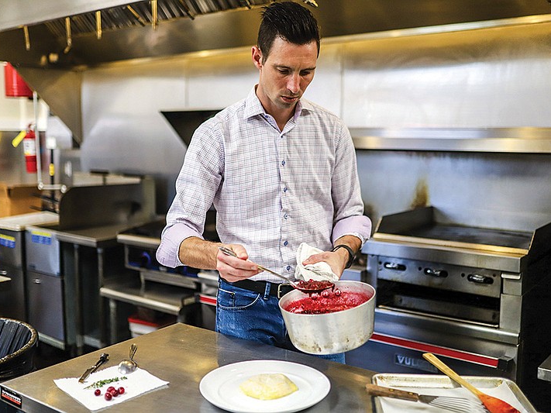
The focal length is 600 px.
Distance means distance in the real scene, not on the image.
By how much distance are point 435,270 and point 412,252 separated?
0.14 meters

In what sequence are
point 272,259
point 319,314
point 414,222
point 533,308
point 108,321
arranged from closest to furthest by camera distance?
point 319,314 → point 272,259 → point 533,308 → point 414,222 → point 108,321

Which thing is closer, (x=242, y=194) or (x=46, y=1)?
(x=242, y=194)

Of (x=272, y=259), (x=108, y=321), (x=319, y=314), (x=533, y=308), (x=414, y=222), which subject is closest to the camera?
(x=319, y=314)

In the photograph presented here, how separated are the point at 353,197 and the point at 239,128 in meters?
0.50

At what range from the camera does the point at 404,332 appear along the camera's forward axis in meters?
2.90

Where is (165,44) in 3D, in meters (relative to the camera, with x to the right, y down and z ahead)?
(-0.83, -1.22, 4.56)

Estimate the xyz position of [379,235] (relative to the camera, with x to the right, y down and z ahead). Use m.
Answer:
(0.52, 0.14, 3.04)

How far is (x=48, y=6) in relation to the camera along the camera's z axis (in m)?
3.50

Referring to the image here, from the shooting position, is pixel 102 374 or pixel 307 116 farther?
pixel 307 116

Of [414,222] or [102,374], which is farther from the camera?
[414,222]

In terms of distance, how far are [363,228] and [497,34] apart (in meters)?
1.72

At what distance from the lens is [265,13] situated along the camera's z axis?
1933mm

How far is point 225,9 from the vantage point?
11.7 feet

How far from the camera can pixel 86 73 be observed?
5.49m

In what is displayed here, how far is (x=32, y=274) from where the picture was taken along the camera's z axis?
4.59 metres

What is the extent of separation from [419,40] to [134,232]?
87.3 inches

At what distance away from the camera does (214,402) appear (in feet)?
4.74

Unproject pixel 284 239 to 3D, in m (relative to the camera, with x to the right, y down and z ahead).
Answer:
(0.03, 0.11, 2.03)

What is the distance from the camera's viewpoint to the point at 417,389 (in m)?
1.51

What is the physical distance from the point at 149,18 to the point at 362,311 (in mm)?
3182

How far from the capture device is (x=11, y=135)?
21.2ft

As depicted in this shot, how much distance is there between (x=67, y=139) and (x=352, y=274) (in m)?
3.77
